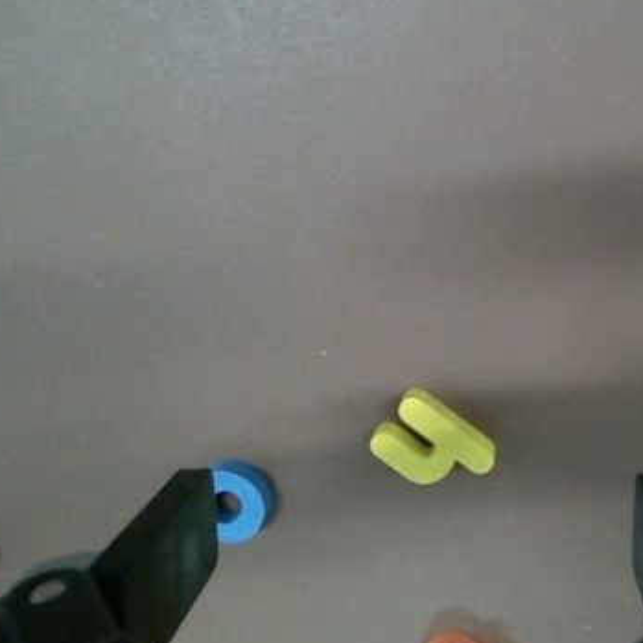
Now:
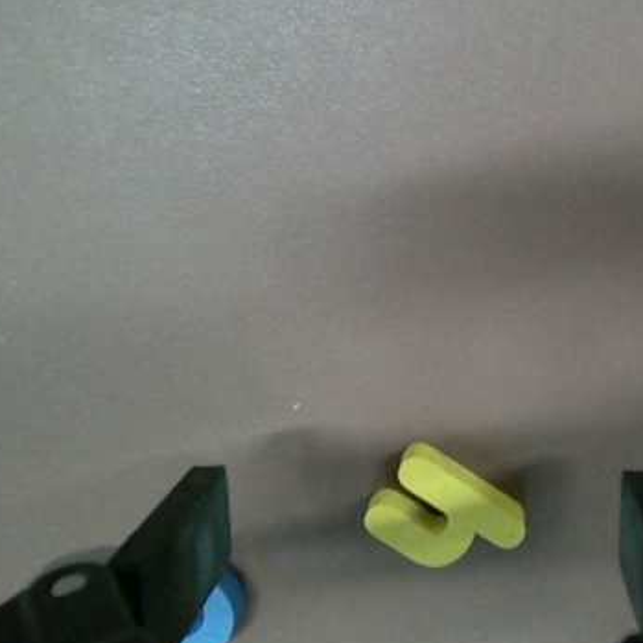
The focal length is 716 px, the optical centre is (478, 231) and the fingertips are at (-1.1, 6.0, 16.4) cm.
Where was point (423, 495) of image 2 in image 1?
[418, 428]
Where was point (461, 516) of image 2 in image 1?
[445, 447]
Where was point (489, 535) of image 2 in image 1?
[466, 462]
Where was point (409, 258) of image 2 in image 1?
[420, 246]
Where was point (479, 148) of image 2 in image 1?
[485, 160]
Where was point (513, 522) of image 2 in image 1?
[485, 454]
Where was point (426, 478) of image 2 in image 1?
[420, 415]
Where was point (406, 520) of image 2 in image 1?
[402, 447]
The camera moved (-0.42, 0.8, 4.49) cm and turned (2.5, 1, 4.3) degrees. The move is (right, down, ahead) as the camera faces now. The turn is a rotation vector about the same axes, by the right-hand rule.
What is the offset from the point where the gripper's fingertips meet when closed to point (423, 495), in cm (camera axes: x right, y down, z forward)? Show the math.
In image 1: (418, 428)
Lens distortion: small
With the camera's turn undone = (418, 428) rotated by (-2.5, -1, -4.3) degrees = (421, 467)
Parallax in y = 467 − 495 = -28 px
Pixels from centre = 467 − 231 = 236 px
Depth = (focal length × move down − pixels from centre × move ahead) ÷ parallax = (716 × 0.8 − 236 × 4.49) ÷ (-28) = (572.8 − 1059.64) ÷ (-28) = -486.84 ÷ (-28) = 17.4 cm
Right of the camera = (x − centre x) × depth ÷ focal length = (423 − 478) × 17.4 ÷ 716 = -1.3 cm
Down from the camera = (y − centre y) × depth ÷ focal length = (495 − 231) × 17.4 ÷ 716 = 6.4 cm
From the fingertips = (right, down, depth) − fingertips = (-1.3, 6.4, 17.4) − (-1.1, 6.0, 16.4) = (-0.2, 0.4, 1.0) cm
Would closing now pinch that exact spot? maybe
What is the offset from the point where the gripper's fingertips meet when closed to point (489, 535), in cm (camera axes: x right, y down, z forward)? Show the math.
In image 1: (466, 462)
Lens distortion: small
With the camera's turn undone = (466, 462) rotated by (-2.5, -1, -4.3) degrees = (472, 498)
Parallax in y = 498 − 535 = -37 px
Pixels from centre = 498 − 231 = 267 px
Depth = (focal length × move down − pixels from centre × move ahead) ÷ parallax = (716 × 0.8 − 267 × 4.49) ÷ (-37) = (572.8 − 1198.83) ÷ (-37) = -626.03 ÷ (-37) = 16.9 cm
Right of the camera = (x − centre x) × depth ÷ focal length = (489 − 478) × 16.9 ÷ 716 = 0.3 cm
Down from the camera = (y − centre y) × depth ÷ focal length = (535 − 231) × 16.9 ÷ 716 = 7.2 cm
From the fingertips = (right, down, depth) − fingertips = (0.3, 7.2, 16.9) − (-1.1, 6.0, 16.4) = (1.4, 1.2, 0.5) cm
Would closing now pinch that exact spot? maybe
